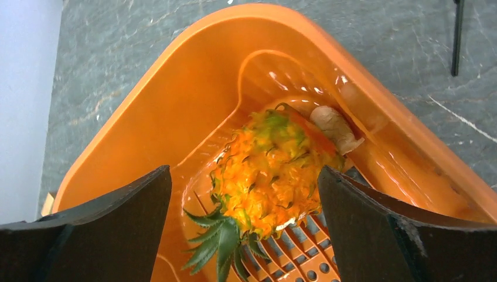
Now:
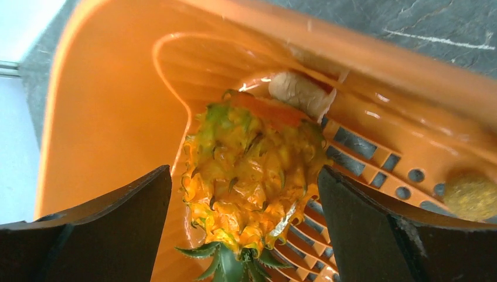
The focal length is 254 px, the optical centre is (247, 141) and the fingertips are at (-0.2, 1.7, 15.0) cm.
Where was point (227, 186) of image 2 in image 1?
[268, 180]
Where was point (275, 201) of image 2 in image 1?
[296, 204]
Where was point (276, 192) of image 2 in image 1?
[300, 198]
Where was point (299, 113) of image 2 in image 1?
[332, 145]
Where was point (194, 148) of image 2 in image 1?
[246, 139]
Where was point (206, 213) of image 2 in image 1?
[235, 193]
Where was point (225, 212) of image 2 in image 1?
[254, 198]
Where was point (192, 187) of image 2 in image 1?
[233, 169]
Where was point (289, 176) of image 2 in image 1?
[314, 190]
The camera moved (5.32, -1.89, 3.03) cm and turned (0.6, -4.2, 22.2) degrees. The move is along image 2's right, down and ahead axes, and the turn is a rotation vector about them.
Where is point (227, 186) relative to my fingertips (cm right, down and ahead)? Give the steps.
Same point in image 1: (268, 180)
Lens distortion: small
Without the rotation = (268, 180) rotated by (-0.6, 4.2, -22.2) degrees = (300, 169)
Shift in x = 300 − 227 = 73 px
Pixels from centre = 300 − 247 = 53 px
Depth = (focal length × move right − pixels from centre × move ahead) ÷ shift = (254 × 5.32 − 53 × 3.03) ÷ 73 = (1351.28 − 160.59) ÷ 73 = 1190.69 ÷ 73 = 16.3 cm
Right of the camera = (x − centre x) × depth ÷ focal length = (227 − 247) × 16.3 ÷ 254 = -1.3 cm
Down from the camera = (y − centre y) × depth ÷ focal length = (186 − 141) × 16.3 ÷ 254 = 2.9 cm
Offset = (right, down, depth) − fingertips = (-1.3, 2.9, 16.3) − (-0.2, 1.7, 15.0) = (-1.1, 1.2, 1.3) cm
Between the fingers? maybe
